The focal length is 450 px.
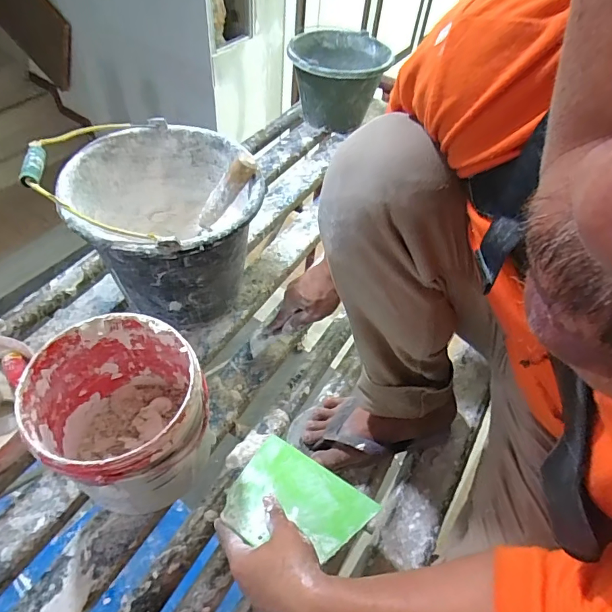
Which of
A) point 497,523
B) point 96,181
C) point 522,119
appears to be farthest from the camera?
point 96,181

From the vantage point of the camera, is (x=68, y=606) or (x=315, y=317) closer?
(x=68, y=606)

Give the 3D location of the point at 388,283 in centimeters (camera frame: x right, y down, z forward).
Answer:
(7.2, -1.9, 39.0)

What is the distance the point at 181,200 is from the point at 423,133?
1.765 feet

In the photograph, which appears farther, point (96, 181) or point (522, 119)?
point (96, 181)

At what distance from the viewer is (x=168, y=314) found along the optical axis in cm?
68.7

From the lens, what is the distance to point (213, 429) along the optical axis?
0.63 m

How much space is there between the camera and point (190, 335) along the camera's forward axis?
0.73 metres

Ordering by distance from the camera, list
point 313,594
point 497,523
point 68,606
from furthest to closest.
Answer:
point 68,606 → point 497,523 → point 313,594

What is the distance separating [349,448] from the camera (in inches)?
24.29

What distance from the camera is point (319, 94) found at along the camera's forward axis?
1.05 metres

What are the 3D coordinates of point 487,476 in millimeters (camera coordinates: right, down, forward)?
(200, 187, 491)

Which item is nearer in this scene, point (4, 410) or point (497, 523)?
point (497, 523)

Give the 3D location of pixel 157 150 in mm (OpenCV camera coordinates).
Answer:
(-238, -250, 714)

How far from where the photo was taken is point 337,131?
1.15 meters

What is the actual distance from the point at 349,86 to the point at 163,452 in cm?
91.2

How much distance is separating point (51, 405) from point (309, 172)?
29.06 inches

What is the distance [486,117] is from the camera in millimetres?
274

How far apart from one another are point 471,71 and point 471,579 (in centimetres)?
40.0

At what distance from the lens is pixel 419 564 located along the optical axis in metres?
0.57

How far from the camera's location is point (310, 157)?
1.08 m

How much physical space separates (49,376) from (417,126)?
46.6cm

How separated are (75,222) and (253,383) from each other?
33.1cm
